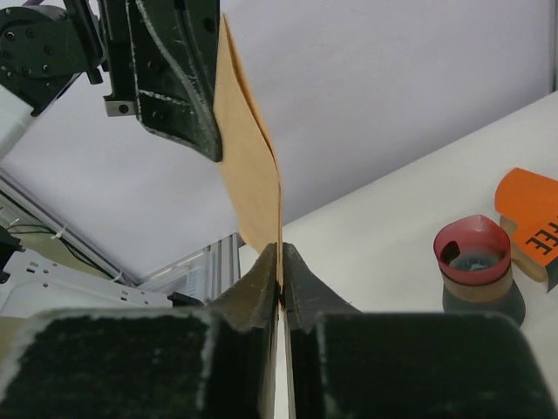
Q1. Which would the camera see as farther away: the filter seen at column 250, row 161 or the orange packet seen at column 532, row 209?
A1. the orange packet

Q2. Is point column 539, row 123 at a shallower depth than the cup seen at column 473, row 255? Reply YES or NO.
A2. NO

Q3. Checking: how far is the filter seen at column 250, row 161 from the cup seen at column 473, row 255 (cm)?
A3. 34.1 cm

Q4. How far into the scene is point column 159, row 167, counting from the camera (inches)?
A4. 26.5 in

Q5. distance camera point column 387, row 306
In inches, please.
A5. 19.2 in

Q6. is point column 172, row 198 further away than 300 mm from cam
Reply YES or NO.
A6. YES

